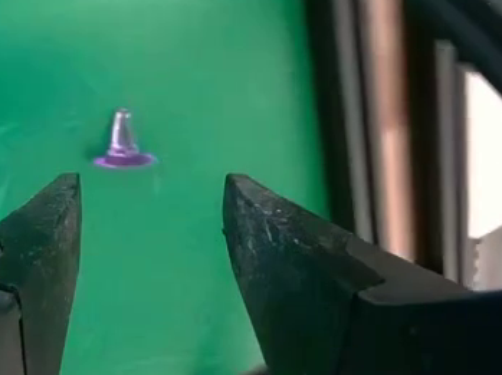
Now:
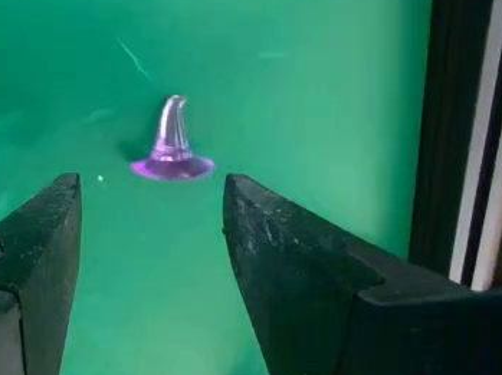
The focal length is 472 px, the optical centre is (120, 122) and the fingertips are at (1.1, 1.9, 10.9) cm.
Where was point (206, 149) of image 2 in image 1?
[150, 148]
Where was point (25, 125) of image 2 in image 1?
[14, 134]
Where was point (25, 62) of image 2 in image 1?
[12, 88]
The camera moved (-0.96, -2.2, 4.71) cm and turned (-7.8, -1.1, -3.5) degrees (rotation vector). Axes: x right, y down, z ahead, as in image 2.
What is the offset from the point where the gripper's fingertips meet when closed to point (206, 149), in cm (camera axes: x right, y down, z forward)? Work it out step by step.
Match in image 1: (150, 148)
Lens distortion: small
With the camera's turn undone = (150, 148) rotated by (7.8, 1.1, 3.5) degrees = (159, 86)
Shift in y = 86 − 149 = -63 px
Pixels from centre = 86 − 122 = -36 px
Depth = (focal length × move down − pixels from centre × move ahead) / shift = (472 × (-2.2) − (-36) × 4.71) / (-63) = (-1038.4 − (-169.56)) / (-63) = -868.84 / (-63) = 13.8 cm
Right of the camera = (x − centre x) × depth / focal length = (206 − 120) × 13.8 / 472 = 2.5 cm
Down from the camera = (y − centre y) × depth / focal length = (149 − 122) × 13.8 / 472 = 0.8 cm
Offset = (right, down, depth) − fingertips = (2.5, 0.8, 13.8) − (1.1, 1.9, 10.9) = (1.4, -1.1, 2.9) cm
Between the fingers? no
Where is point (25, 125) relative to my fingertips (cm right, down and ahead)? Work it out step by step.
Match in image 1: (14, 134)
Lens distortion: small
With the camera's turn undone = (14, 134) rotated by (7.8, 1.1, 3.5) degrees = (24, 63)
Shift in y = 63 − 125 = -62 px
Pixels from centre = 63 − 122 = -59 px
Depth = (focal length × move down − pixels from centre × move ahead) / shift = (472 × (-2.2) − (-59) × 4.71) / (-62) = (-1038.4 − (-277.89)) / (-62) = -760.51 / (-62) = 12.3 cm
Right of the camera = (x − centre x) × depth / focal length = (25 − 120) × 12.3 / 472 = -2.5 cm
Down from the camera = (y − centre y) × depth / focal length = (125 − 122) × 12.3 / 472 = 0.1 cm
Offset = (right, down, depth) − fingertips = (-2.5, 0.1, 12.3) − (1.1, 1.9, 10.9) = (-3.6, -1.8, 1.4) cm
Between the fingers? no
